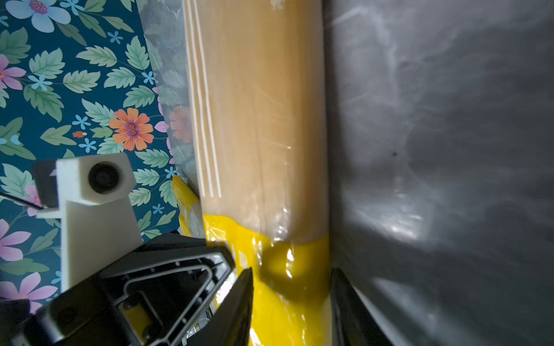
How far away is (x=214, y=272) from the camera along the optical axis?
0.388 ft

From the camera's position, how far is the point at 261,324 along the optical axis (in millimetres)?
102

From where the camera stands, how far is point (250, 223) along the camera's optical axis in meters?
0.099

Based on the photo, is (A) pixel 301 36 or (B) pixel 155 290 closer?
(A) pixel 301 36

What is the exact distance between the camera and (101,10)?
477mm

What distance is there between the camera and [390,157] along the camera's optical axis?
69mm

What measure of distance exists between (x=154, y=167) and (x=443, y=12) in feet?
2.174

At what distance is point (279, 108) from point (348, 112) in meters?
0.028

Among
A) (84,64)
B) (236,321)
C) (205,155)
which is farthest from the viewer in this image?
(84,64)

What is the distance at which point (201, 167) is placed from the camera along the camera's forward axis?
122 mm

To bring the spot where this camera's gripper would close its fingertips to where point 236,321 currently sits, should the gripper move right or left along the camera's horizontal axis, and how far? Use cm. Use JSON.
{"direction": "left", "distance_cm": 1.7}

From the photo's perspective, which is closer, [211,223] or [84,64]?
[211,223]

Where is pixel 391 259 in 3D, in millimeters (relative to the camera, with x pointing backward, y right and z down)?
(-77, 40, 35)

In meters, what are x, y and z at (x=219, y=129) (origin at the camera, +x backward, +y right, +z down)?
(-0.104, -0.038, -0.019)

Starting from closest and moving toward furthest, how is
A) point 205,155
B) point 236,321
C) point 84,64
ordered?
1. point 236,321
2. point 205,155
3. point 84,64

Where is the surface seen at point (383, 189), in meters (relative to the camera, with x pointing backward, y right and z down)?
(-0.074, 0.035, 0.008)

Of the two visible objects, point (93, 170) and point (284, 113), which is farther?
point (93, 170)

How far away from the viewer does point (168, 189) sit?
0.577 metres

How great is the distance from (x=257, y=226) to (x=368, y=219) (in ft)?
0.170

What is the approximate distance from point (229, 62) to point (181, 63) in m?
0.222

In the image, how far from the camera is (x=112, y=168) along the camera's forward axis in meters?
0.142

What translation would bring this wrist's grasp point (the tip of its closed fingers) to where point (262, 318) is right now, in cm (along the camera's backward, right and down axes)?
(-0.6, -1.3, 2.4)

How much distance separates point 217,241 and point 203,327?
0.215 ft

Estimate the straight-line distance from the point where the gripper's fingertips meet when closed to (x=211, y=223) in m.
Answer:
0.060

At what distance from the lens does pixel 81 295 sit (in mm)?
111

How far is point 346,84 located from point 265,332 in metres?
0.119

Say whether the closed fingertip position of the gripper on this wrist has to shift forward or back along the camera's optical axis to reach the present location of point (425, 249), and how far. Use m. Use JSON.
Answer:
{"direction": "back", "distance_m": 0.028}
